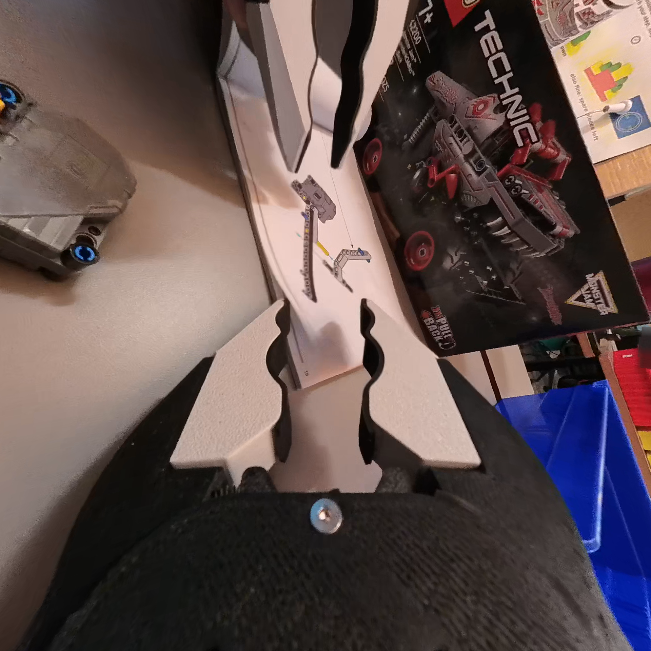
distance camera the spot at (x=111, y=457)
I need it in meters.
0.096
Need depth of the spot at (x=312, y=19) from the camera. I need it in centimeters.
10.8
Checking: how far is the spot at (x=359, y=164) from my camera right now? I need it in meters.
0.260
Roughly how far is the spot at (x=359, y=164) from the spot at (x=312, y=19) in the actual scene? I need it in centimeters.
16.0
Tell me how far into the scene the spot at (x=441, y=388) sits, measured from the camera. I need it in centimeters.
8.1
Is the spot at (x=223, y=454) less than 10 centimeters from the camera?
Yep
